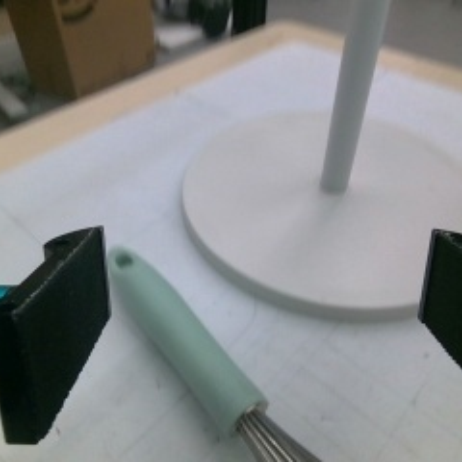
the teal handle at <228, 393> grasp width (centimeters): 2.2
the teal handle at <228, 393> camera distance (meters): 0.169
